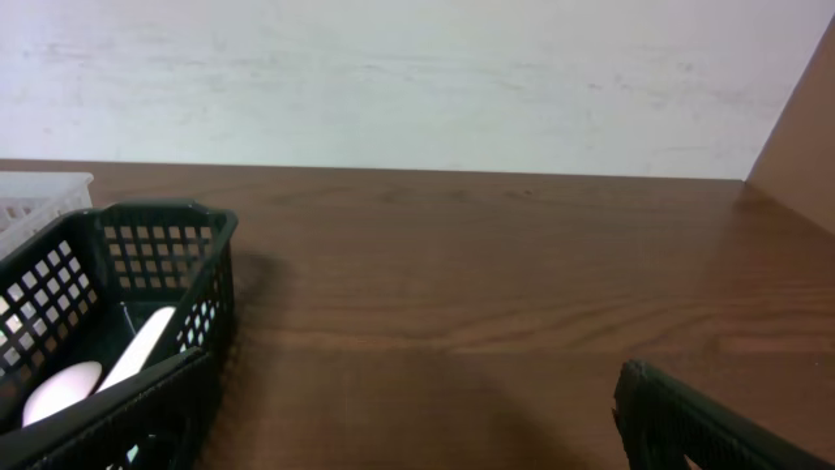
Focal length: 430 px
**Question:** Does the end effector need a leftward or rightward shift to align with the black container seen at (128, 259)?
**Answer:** left

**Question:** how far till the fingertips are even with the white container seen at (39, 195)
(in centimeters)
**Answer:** approx. 26.7cm

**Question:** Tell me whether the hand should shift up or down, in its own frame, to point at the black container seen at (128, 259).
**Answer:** down

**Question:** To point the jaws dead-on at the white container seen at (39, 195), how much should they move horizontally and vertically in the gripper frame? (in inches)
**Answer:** left by 12.7in, then down by 1.9in

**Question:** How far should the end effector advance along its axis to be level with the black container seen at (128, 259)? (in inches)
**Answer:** approx. 8.9in

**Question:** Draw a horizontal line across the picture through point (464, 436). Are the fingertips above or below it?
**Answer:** above

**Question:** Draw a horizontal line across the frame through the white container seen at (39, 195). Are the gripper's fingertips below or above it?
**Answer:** below

